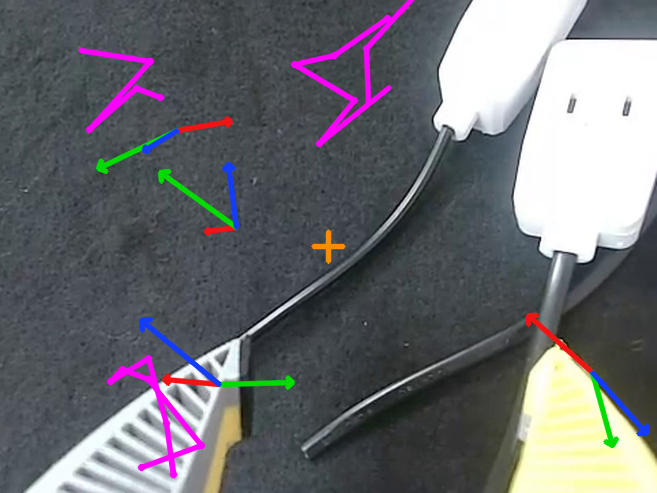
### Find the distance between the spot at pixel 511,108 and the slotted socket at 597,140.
around 0.024 meters

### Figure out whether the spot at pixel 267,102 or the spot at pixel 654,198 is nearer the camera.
the spot at pixel 654,198

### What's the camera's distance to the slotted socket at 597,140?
around 0.153 meters

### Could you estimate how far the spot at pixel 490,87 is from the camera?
around 0.163 meters

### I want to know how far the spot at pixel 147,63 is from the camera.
around 0.209 meters

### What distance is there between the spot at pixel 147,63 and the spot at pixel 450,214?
around 0.114 meters

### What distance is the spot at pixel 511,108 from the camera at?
around 0.167 meters

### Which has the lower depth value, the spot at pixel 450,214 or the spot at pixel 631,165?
the spot at pixel 631,165

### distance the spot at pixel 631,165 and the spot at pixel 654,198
around 0.018 meters

